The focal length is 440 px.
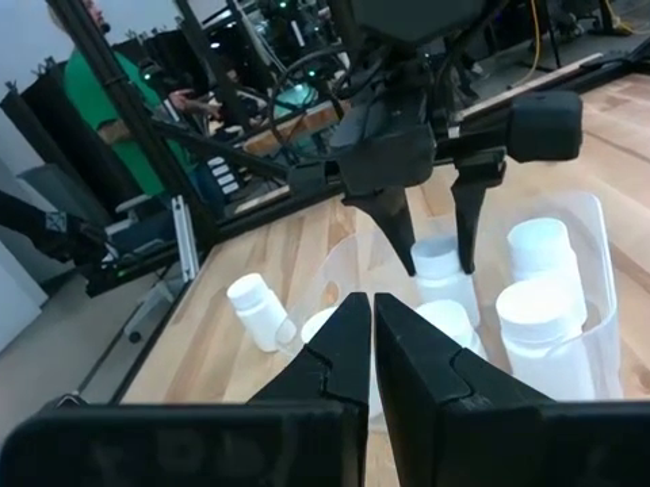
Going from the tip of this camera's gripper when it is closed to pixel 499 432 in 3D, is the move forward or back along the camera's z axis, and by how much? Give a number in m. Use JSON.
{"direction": "back", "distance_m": 0.064}

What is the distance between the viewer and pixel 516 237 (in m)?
0.280

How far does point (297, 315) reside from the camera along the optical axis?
46.2 cm

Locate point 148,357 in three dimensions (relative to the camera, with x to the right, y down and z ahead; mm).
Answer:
(-214, 139, 540)

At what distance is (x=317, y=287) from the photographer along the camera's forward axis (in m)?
0.494

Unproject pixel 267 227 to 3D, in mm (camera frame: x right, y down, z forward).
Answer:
(-98, -27, 763)

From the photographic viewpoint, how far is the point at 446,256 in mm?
303

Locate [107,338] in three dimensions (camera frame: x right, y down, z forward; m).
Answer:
(-1.476, 0.649, 3.032)

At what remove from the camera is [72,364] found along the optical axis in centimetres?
292.2

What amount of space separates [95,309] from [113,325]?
1.944 feet

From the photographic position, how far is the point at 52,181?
3202 mm

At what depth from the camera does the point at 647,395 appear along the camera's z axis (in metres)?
0.237

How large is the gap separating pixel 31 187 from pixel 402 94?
351.9cm

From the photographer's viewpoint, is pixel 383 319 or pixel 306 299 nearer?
pixel 383 319

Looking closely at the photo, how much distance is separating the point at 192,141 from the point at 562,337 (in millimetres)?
660

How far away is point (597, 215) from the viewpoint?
10.30 inches

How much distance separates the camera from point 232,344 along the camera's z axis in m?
0.481

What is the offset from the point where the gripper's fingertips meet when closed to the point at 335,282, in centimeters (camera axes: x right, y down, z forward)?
(-0.2, 2.4, 37.9)

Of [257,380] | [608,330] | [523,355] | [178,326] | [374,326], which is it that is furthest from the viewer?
[178,326]

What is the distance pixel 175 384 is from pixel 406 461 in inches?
16.99

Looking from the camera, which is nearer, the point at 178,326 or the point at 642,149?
the point at 642,149

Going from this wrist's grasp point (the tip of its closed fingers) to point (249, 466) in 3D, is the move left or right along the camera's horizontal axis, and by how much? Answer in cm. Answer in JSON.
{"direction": "left", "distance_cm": 1.9}

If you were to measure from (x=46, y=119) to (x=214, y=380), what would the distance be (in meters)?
3.806

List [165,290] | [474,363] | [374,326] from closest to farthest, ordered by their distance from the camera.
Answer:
[474,363] < [374,326] < [165,290]

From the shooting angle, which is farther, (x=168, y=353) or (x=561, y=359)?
(x=168, y=353)

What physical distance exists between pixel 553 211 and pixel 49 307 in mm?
4921

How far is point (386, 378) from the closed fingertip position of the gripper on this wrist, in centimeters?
2.1
